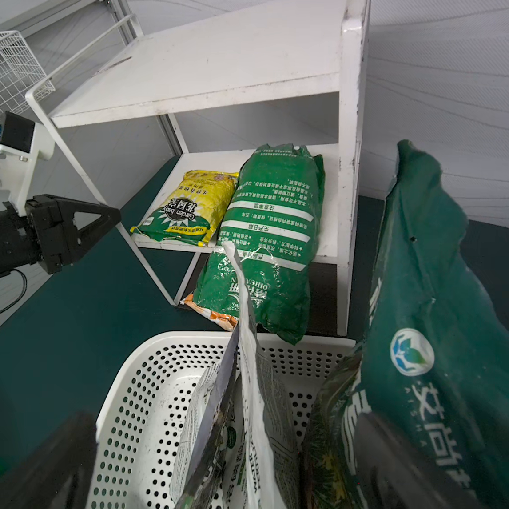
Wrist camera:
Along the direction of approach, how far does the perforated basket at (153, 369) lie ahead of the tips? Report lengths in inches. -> 10.5 inches
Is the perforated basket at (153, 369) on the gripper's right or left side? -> left
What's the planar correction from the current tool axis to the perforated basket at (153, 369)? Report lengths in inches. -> left: 3.8 inches, then down: 9.6 inches
